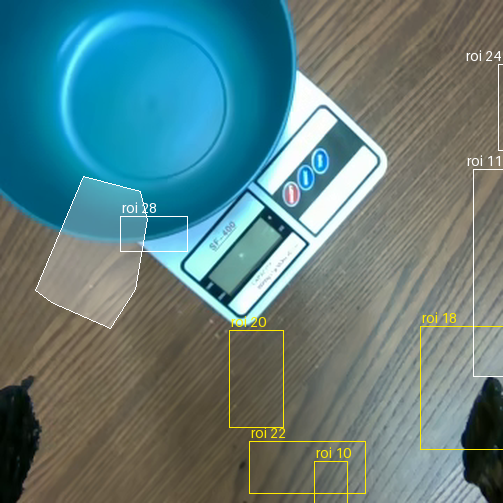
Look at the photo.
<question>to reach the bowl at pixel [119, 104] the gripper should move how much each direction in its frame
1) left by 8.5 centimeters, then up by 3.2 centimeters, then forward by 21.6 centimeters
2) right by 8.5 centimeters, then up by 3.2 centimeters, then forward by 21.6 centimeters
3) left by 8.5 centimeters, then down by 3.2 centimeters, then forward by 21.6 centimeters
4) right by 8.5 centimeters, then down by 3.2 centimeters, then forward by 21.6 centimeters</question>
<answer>1) left by 8.5 centimeters, then up by 3.2 centimeters, then forward by 21.6 centimeters</answer>
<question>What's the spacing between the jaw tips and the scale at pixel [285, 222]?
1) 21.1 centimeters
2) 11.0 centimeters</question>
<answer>1) 21.1 centimeters</answer>
